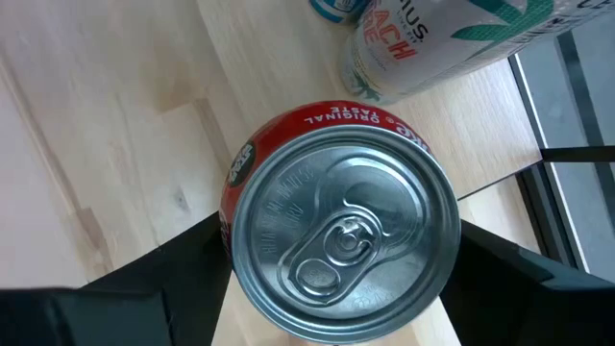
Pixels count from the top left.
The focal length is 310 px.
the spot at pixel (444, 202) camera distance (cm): 7.9
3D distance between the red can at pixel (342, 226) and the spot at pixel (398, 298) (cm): 2.6
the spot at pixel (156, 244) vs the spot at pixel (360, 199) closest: spot at pixel (360, 199)
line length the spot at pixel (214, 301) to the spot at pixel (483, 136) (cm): 22.0
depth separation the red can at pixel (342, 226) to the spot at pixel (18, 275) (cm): 14.6
